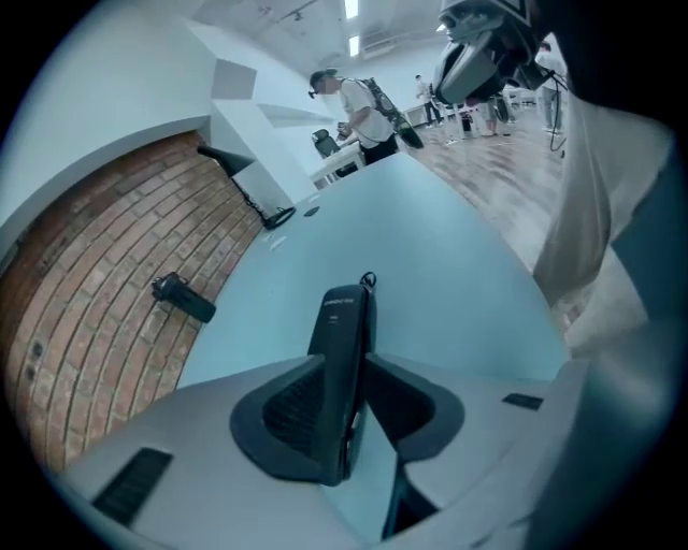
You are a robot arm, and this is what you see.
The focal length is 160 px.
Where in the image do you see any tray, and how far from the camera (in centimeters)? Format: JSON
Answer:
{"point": null, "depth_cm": null}
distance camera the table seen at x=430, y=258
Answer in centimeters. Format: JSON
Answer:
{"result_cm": 20.2}
